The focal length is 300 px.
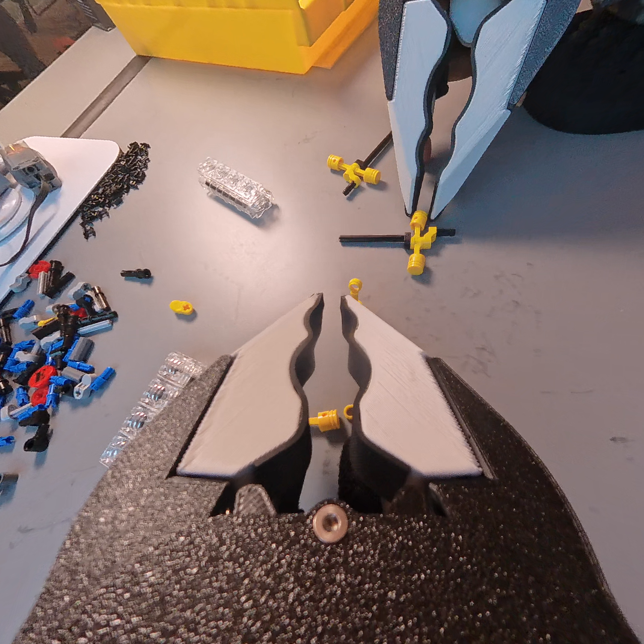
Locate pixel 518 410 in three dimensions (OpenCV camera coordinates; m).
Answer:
(0.097, 0.043, 0.141)

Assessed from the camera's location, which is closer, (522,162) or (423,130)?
(423,130)

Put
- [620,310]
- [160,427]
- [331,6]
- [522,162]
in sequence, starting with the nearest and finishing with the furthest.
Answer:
1. [160,427]
2. [620,310]
3. [522,162]
4. [331,6]

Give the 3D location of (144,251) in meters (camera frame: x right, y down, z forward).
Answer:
(-0.138, -0.055, 0.248)

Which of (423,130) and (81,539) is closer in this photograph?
(81,539)

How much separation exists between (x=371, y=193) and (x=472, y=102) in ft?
0.27

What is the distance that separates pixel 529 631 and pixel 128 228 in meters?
0.32

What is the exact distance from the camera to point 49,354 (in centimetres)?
21.2

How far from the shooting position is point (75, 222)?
283 millimetres

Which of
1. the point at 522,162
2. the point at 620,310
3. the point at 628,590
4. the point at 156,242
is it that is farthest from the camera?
the point at 156,242

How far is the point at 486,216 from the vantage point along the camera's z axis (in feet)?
0.64

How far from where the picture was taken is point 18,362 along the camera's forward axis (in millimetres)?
220

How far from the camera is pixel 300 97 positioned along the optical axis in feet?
0.98

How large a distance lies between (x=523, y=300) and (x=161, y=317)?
0.752 ft

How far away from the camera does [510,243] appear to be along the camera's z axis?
7.19 inches

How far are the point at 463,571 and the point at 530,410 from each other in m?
0.12

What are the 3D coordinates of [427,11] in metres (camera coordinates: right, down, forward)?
(0.054, -0.155, 0.154)

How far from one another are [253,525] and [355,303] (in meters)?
0.09

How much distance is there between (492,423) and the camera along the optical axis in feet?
0.24

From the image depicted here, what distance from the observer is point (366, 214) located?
0.22m

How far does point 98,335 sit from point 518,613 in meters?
0.26

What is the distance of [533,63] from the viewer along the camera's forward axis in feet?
0.47

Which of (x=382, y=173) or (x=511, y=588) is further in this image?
(x=382, y=173)
